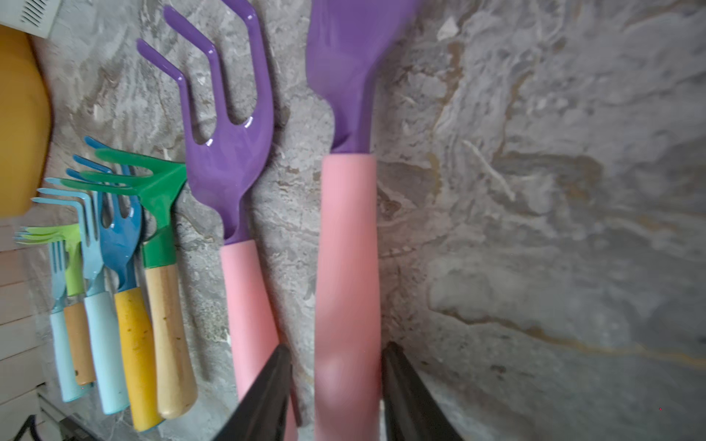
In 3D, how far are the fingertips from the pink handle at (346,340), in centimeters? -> 1.9
